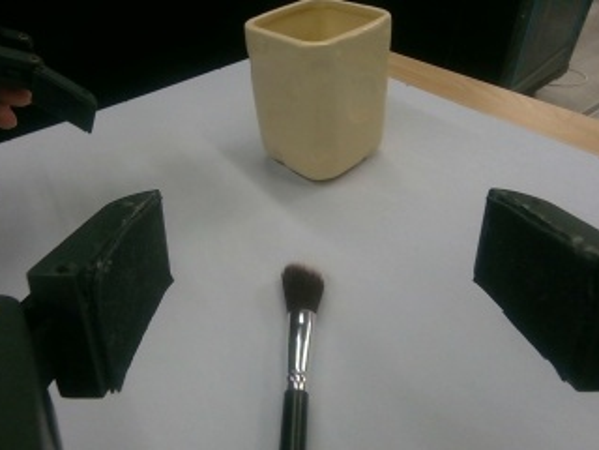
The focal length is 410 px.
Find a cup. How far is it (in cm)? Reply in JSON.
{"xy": [336, 83], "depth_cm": 26.7}
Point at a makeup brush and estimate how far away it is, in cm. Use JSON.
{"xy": [304, 284], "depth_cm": 23.6}
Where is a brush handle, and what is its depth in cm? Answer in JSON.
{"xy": [294, 400], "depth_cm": 18.8}
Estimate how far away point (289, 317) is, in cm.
22.7
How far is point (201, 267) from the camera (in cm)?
27.1
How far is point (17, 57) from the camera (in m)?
0.233
